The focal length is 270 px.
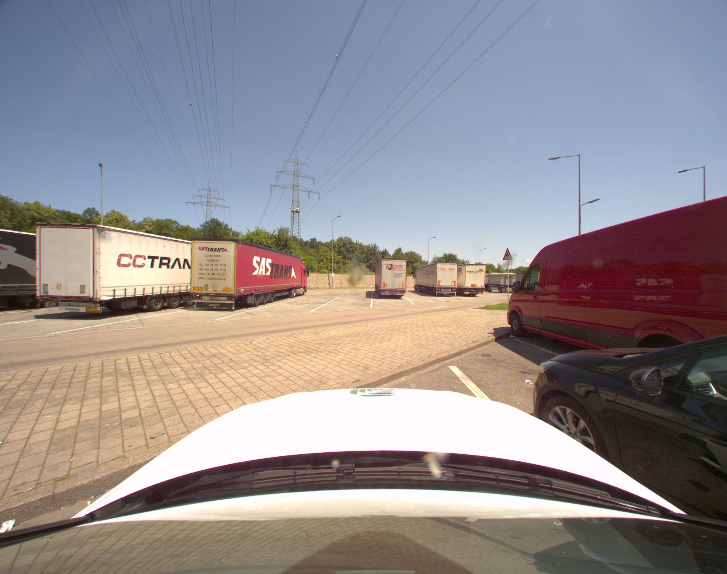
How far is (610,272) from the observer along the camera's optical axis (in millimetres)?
4597

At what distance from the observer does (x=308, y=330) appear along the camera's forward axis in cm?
802

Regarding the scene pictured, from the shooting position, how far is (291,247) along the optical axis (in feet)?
151

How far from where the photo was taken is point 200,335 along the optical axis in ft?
27.0

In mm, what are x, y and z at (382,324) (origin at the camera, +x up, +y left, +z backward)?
(-1343, -479, -9511)

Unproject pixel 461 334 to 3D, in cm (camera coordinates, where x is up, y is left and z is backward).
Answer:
(-138, -266, -780)

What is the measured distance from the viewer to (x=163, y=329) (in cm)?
972

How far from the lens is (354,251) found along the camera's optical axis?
57556 millimetres

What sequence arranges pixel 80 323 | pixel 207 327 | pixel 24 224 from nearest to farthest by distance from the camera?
pixel 207 327 < pixel 80 323 < pixel 24 224

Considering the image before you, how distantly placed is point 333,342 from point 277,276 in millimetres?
16398

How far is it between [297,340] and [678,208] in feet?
23.5

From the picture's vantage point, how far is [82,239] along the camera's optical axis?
11345 mm

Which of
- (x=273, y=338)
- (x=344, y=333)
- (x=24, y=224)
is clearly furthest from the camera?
(x=24, y=224)

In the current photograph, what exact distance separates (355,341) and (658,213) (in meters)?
5.83

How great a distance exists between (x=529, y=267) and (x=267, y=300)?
55.7ft

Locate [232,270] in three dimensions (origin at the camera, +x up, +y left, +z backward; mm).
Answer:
(799, 7320, -14680)

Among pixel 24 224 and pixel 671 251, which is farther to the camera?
pixel 24 224

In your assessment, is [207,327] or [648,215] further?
[207,327]

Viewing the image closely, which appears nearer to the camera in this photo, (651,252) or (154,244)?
(651,252)

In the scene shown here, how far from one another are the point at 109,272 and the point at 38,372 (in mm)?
10013

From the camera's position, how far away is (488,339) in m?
7.17

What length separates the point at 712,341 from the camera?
1.42 meters

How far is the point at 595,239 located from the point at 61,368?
31.5 feet
